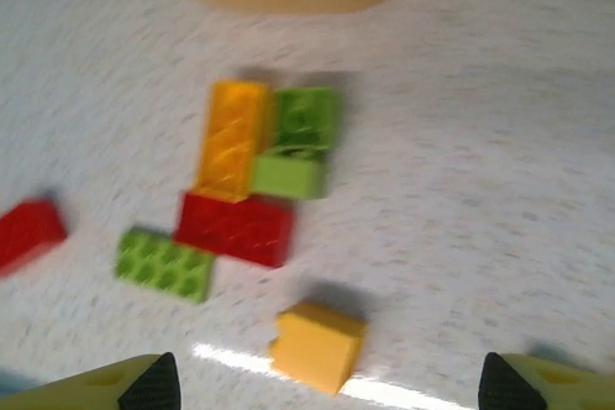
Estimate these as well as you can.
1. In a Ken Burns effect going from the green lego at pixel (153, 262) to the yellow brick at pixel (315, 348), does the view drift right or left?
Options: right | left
right
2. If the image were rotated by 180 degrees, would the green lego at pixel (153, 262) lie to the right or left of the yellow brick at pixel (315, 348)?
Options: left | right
right
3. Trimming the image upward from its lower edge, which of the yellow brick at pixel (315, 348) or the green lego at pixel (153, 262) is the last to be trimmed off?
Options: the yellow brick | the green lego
the green lego
